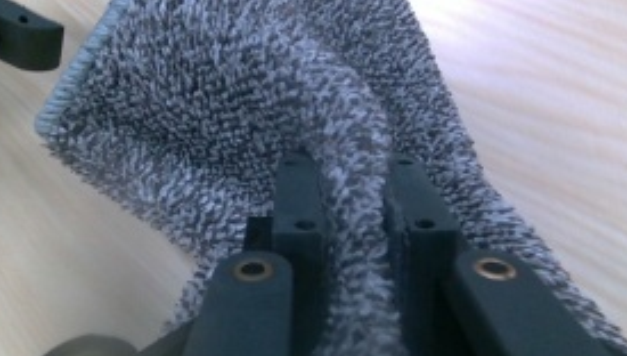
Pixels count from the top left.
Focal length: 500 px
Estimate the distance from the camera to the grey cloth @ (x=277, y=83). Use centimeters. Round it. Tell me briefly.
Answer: The depth is 10 cm.
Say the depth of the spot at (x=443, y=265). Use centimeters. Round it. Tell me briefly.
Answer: It's about 7 cm away.
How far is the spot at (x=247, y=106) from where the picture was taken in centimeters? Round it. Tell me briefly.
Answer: About 11 cm.
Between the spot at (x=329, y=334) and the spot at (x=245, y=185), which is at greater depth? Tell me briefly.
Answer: The spot at (x=245, y=185) is the farther one.
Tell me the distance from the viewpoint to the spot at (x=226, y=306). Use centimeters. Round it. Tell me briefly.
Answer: Around 6 cm.
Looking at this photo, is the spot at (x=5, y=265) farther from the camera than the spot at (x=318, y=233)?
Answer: yes
